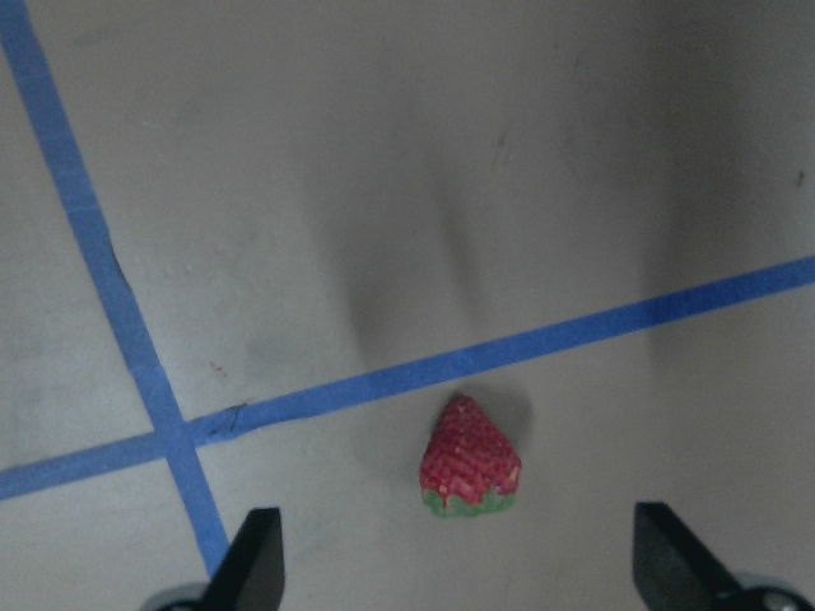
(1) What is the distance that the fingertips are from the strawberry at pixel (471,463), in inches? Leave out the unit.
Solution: 0.8
